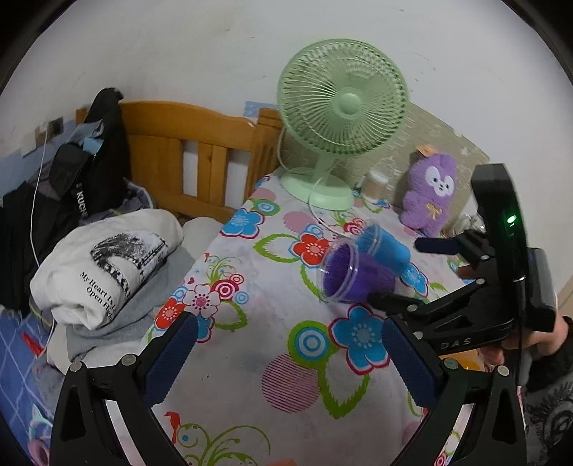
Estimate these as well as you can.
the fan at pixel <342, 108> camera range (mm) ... 270
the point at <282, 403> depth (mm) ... 163
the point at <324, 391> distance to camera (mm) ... 179
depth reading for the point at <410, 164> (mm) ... 484
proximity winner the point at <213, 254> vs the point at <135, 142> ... point at <213, 254>
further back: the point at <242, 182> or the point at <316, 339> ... point at <242, 182>
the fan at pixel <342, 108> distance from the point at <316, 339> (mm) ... 313
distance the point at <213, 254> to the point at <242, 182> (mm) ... 399
